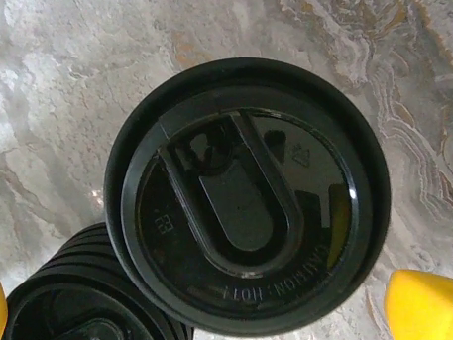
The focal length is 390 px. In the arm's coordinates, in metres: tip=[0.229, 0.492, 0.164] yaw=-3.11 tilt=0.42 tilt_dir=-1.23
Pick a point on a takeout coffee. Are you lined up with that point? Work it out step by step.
Takeout coffee: pixel (249, 194)
Spot straight below the gripper: (204, 264)
Gap right in the image ≈ 0.013 m
Gap up in the image ≈ 0.021 m
Image right, in the arm's axes = (cos(yaw), sin(yaw)) = (cos(-3.11), sin(-3.11)) = (-1.000, -0.032)
Image up, in the arm's axes = (-sin(yaw), cos(yaw)) = (0.032, -1.000)
Move = gap right × image right + gap up × image up = 0.013 × (-1.000, -0.032) + 0.021 × (0.032, -1.000) = (-0.012, -0.021) m
New position = tip + move = (0.229, 0.492) + (-0.012, -0.021) = (0.217, 0.471) m
Length of the move = √((-0.012)² + (-0.021)²) = 0.024 m
Lined up (within 0.02 m)? 0.024 ≥ 0.02, so no
